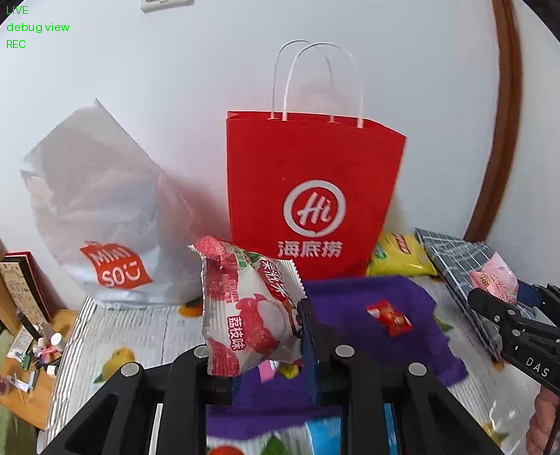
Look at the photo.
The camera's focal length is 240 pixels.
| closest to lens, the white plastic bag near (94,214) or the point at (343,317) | The white plastic bag near (94,214). |
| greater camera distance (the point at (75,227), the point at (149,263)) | The point at (149,263). |
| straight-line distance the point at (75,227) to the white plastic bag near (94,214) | 1.4 inches. |
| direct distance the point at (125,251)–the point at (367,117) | 17.4 inches. |
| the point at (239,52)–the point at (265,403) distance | 19.2 inches. |
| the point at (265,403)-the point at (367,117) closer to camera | The point at (265,403). |
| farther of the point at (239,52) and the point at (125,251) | The point at (239,52). |
